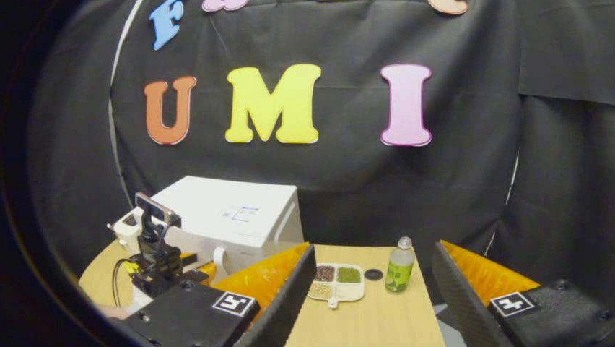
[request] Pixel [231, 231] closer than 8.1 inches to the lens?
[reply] nope
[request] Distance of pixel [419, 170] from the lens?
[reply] about 29.3 inches
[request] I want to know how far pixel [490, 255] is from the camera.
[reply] about 29.3 inches
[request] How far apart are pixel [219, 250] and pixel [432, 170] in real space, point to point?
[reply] about 27.7 inches
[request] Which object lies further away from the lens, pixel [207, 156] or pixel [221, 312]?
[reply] pixel [207, 156]
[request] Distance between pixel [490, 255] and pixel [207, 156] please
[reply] about 50.3 inches
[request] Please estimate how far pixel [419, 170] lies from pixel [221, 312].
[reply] about 31.5 inches
